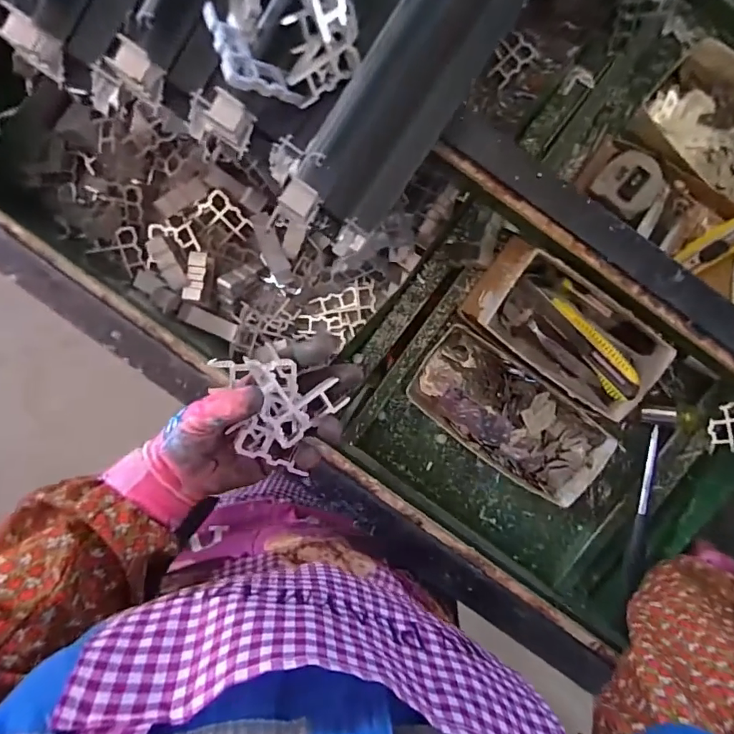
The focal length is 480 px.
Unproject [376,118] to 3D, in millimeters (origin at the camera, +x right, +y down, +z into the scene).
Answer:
(9, -203, 390)

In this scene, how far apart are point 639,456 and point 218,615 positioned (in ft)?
1.743

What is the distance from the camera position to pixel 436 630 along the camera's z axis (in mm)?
271

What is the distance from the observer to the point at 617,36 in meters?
0.539

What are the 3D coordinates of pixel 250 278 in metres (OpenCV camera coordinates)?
(-0.146, -0.112, 0.614)

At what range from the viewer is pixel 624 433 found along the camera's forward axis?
1.939 ft

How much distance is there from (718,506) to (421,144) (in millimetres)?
522

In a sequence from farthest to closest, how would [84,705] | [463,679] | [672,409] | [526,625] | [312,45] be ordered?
[672,409] > [526,625] > [312,45] > [463,679] > [84,705]

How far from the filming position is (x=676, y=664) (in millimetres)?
352

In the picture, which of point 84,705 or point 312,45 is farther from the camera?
point 312,45

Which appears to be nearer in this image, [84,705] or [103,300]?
[84,705]

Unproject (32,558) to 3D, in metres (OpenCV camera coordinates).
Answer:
(-0.213, 0.122, 0.316)

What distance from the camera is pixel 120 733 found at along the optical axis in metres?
0.175

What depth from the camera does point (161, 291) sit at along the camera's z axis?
1.899ft

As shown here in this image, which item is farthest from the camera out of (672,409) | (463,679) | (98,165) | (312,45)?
(98,165)

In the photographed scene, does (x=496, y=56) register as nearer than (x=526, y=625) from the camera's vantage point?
No

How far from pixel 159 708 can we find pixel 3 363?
1.913 meters

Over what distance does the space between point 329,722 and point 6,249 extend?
0.493m

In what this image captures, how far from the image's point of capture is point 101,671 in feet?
0.650

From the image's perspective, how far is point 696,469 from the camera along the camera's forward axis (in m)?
0.575

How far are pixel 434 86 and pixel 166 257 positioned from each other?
0.357 m

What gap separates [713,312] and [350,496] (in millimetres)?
376

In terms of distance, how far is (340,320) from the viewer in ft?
1.969
